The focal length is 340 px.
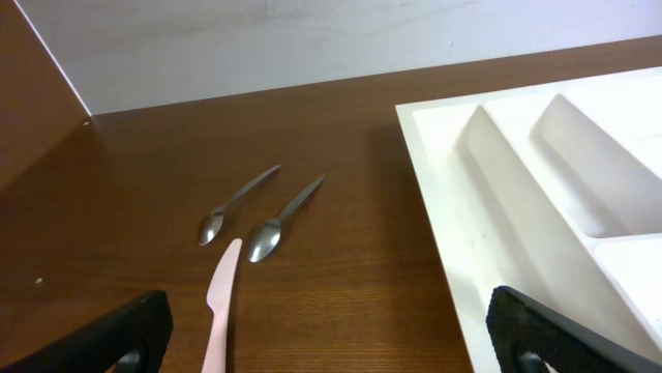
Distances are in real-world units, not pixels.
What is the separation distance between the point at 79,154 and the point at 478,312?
0.630 metres

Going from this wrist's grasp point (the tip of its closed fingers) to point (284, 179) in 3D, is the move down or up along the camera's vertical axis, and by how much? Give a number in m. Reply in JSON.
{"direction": "up", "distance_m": 0.043}

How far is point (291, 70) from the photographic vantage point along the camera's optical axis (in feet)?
1.953

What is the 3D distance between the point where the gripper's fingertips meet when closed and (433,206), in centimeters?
18.3

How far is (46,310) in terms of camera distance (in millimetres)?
308

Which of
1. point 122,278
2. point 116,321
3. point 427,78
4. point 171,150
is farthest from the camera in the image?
point 427,78

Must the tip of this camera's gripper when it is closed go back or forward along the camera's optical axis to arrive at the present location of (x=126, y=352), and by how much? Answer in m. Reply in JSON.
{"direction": "back", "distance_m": 0.019}

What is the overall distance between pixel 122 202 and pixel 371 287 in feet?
1.117

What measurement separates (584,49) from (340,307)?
1.904ft

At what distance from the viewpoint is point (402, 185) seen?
360mm

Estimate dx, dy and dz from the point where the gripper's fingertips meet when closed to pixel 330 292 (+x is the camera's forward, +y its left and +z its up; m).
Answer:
(0.179, 0.000, -0.052)

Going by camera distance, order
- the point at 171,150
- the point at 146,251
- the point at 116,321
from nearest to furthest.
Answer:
the point at 116,321 → the point at 146,251 → the point at 171,150

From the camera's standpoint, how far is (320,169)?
0.406 metres

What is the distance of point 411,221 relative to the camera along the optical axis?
319 millimetres

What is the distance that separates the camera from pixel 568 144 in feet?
1.126

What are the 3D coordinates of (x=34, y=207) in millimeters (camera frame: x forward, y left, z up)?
(447, 400, -27)

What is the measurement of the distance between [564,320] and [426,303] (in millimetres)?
192

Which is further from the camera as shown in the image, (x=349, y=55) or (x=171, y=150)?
(x=349, y=55)

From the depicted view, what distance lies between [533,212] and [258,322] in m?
0.236

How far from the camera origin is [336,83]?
595 millimetres

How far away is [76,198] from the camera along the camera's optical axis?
1.469 ft

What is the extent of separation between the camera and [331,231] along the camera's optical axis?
0.326 meters

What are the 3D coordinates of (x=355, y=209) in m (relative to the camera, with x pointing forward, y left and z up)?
(0.344, -0.024, -0.023)

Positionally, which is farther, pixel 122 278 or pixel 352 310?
pixel 122 278

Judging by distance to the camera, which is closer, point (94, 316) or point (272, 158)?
point (94, 316)

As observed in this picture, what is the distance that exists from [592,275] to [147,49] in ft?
2.229

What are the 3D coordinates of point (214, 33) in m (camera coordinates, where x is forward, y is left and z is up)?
(0.560, 0.197, 0.257)
